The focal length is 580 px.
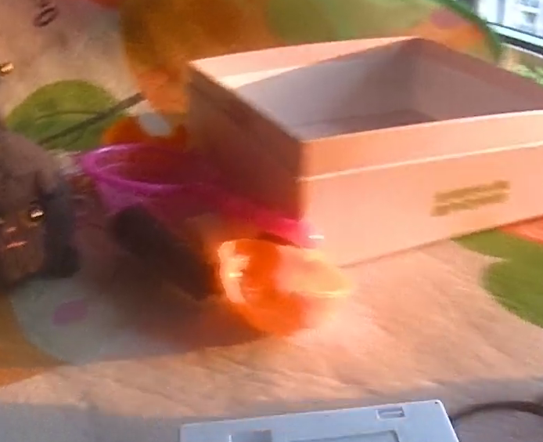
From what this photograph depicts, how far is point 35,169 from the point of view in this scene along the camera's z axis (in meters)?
0.28

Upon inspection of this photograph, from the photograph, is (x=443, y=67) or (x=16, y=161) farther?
(x=443, y=67)

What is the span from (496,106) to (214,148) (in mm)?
202

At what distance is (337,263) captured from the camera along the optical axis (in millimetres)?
287

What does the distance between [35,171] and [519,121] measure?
252 mm

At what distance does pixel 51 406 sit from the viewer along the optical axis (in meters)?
0.21

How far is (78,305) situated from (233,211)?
0.09 metres

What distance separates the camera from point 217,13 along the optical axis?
52.5cm

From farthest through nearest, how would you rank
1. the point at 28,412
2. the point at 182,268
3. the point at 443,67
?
the point at 443,67 > the point at 182,268 > the point at 28,412

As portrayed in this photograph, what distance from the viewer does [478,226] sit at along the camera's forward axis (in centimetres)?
31.4

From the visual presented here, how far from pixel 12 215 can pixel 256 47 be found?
33.5cm

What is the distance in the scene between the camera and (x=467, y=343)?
0.24 m

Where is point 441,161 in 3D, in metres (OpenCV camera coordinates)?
(0.084, -0.032, 0.283)

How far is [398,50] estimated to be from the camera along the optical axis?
1.538 feet

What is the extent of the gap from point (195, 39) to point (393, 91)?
0.616ft

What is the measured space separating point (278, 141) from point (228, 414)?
130 millimetres

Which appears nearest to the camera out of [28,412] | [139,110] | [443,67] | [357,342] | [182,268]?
[28,412]

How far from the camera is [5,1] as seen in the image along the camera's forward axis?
50.5cm

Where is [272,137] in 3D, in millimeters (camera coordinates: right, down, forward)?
(0, -41, 284)

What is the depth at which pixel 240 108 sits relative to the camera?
321 mm

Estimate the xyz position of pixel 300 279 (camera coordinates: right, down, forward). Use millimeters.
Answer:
(12, 25, 248)

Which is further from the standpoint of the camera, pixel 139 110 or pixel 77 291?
pixel 139 110
